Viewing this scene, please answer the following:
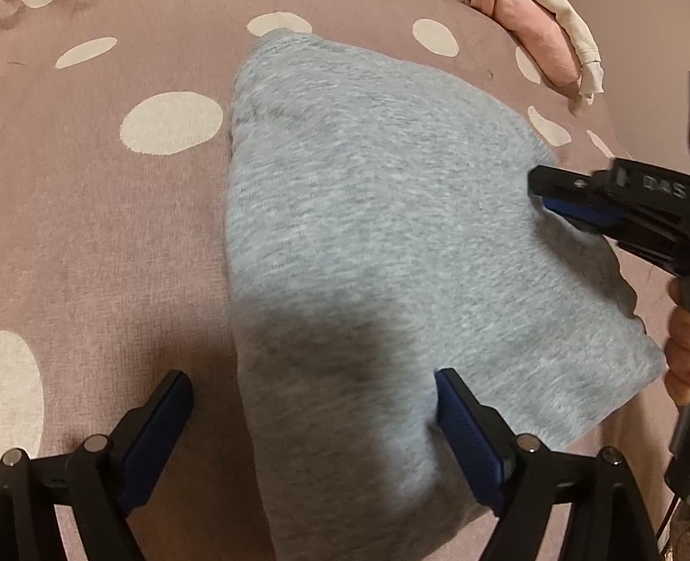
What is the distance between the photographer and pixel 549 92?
39.6 centimetres

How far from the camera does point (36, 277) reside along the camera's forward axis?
0.100 metres

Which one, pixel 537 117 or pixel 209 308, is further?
pixel 537 117

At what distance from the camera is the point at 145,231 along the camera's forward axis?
0.419 feet

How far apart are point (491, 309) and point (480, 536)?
9.7 cm

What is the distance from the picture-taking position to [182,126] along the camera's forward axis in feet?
0.542

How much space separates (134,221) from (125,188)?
24mm

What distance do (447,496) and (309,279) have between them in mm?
80

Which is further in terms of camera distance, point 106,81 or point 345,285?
point 106,81

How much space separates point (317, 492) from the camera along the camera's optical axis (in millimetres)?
76

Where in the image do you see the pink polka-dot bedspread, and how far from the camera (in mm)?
(41, 201), 116 mm

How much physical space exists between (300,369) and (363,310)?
0.96 inches

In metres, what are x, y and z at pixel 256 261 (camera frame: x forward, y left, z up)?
(0.096, 0.026, 0.006)

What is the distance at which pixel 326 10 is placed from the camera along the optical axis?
0.926ft

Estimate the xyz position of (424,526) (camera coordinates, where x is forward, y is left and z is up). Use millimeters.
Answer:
(77, -25, -72)

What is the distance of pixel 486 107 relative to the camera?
16.1 centimetres

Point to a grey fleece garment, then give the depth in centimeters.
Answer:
(367,256), 10.1 centimeters

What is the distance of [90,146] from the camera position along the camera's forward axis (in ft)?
0.461

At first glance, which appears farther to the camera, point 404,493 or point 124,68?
point 124,68
